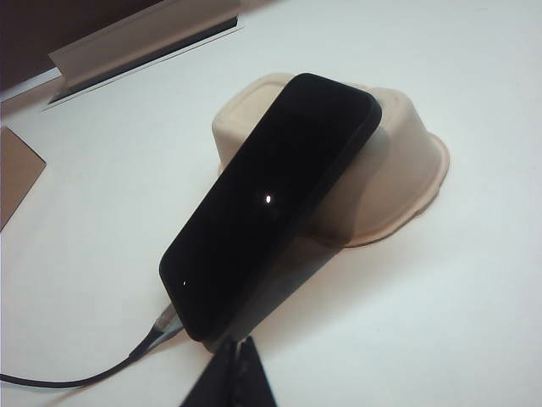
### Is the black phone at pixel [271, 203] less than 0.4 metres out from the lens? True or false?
True.

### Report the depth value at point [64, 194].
From the lens, point [64, 194] is about 0.424 metres away.

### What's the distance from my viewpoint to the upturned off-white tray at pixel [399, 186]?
The camera is separated from the upturned off-white tray at pixel [399, 186] by 0.227 metres.

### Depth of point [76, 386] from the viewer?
The camera's distance to point [76, 386] comes out to 0.241 metres.

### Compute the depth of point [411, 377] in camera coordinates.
The distance from the camera to point [411, 377] is 0.176 metres.

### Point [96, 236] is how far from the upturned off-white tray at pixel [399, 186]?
Measured in 3D, the distance from the upturned off-white tray at pixel [399, 186] to point [96, 236] is 0.266 metres.

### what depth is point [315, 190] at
Point [315, 190] is at a depth of 0.201 metres.

